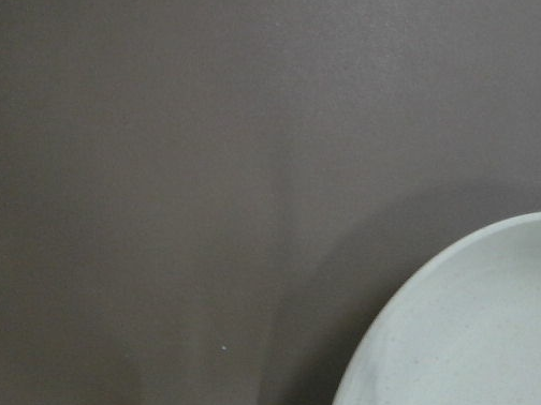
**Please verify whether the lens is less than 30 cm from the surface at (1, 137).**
Yes.

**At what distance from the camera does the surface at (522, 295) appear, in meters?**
The camera is 0.195 m from the surface at (522, 295).

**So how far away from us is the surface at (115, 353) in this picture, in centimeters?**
Roughly 16.4 cm from the viewpoint.

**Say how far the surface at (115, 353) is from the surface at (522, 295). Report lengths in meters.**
The distance is about 0.155 m.

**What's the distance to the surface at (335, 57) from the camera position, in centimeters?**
Roughly 19.8 cm from the viewpoint.

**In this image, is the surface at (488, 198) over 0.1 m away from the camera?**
Yes.

